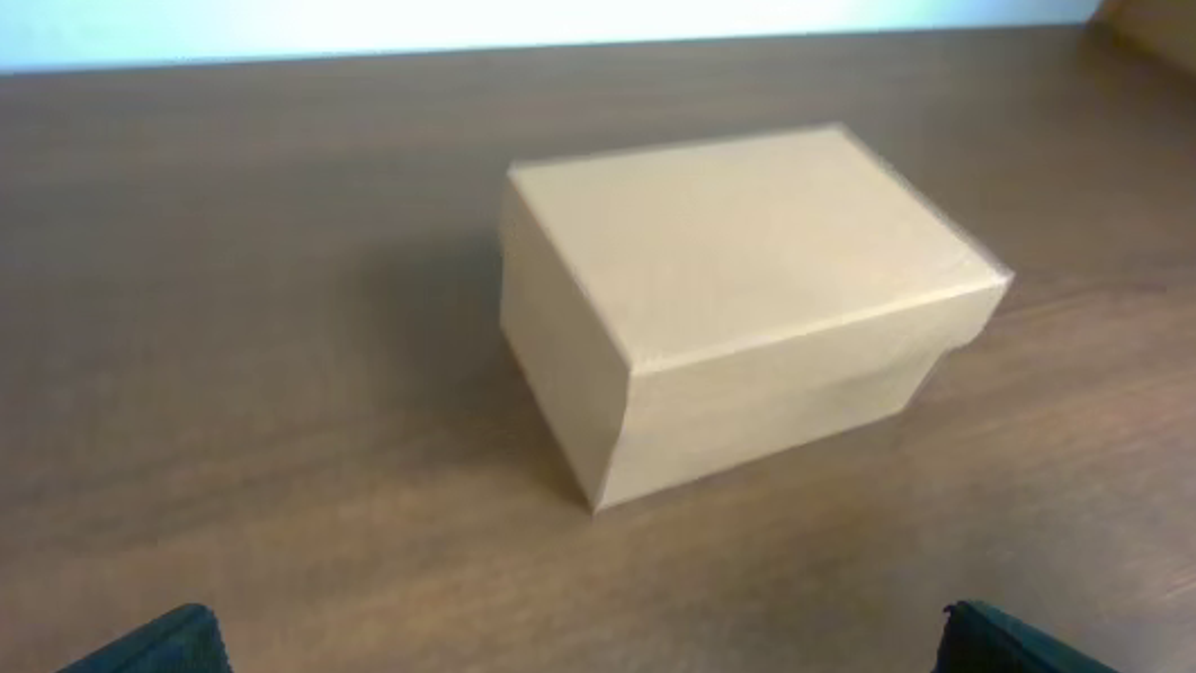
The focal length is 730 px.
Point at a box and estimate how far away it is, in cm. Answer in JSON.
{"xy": [742, 293], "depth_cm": 29.7}
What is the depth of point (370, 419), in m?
0.36
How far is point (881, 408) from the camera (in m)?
0.39
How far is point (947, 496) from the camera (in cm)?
37.5
